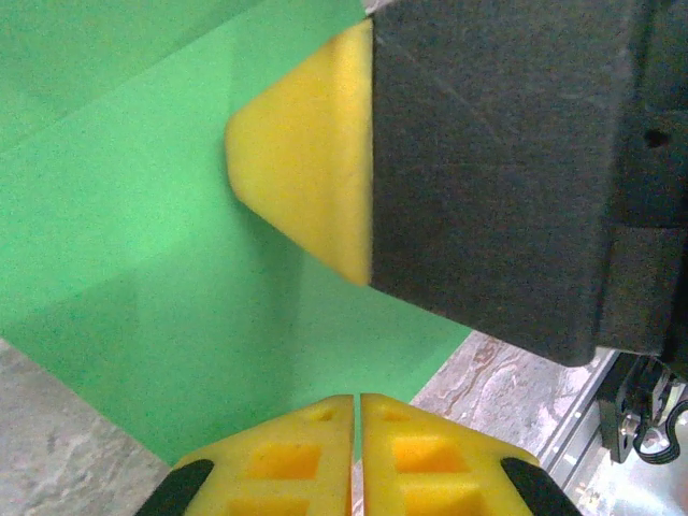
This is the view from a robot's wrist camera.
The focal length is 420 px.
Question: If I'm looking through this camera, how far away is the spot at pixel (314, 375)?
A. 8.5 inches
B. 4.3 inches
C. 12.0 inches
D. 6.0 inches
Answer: B

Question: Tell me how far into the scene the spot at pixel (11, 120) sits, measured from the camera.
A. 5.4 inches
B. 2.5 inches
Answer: B

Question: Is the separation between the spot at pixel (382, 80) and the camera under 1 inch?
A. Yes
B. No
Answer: B

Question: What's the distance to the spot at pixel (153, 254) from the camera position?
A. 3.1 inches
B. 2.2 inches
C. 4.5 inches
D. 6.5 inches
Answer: A

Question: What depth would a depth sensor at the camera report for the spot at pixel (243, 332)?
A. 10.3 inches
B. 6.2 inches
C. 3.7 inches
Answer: C

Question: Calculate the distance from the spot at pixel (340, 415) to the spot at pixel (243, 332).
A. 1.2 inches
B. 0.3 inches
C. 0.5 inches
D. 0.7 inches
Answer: A

